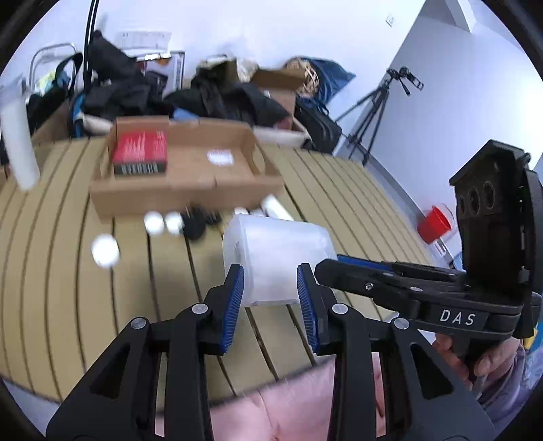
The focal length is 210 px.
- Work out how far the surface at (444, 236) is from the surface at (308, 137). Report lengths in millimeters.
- 2189 millimetres
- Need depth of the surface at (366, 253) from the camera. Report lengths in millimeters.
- 426 millimetres
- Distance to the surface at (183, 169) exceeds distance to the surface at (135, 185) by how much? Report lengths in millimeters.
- 145 millimetres
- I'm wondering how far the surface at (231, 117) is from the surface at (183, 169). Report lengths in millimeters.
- 225 millimetres
